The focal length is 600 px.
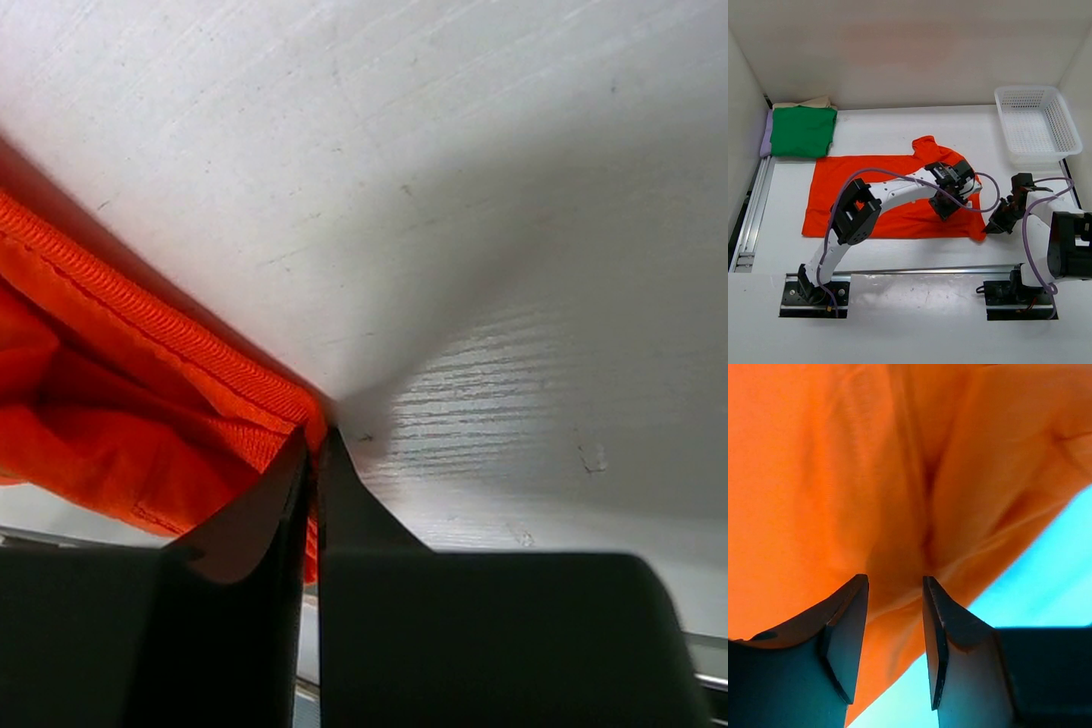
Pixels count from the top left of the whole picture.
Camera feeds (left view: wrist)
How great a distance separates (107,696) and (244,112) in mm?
69

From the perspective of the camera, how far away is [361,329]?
0.349 ft

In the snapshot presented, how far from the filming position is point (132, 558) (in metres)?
0.032

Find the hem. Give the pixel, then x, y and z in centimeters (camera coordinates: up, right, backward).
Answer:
(161,317), at (0.9, -4.1, -11.9)

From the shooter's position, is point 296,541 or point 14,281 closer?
point 296,541

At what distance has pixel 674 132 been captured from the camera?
0.062m

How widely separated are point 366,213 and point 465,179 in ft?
0.052

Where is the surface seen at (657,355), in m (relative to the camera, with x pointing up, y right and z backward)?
(0.001, 0.043, -0.088)

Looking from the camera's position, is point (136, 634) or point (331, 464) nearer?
point (136, 634)

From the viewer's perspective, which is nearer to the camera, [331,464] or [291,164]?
[291,164]

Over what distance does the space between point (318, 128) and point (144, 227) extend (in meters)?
0.043

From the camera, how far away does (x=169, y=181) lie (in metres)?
0.092

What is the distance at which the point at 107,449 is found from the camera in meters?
0.150

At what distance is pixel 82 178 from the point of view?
98mm

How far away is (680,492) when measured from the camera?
114mm

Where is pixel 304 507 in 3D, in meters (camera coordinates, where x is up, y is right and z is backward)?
(-0.023, -0.009, -0.093)

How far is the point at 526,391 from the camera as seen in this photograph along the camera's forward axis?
0.105m
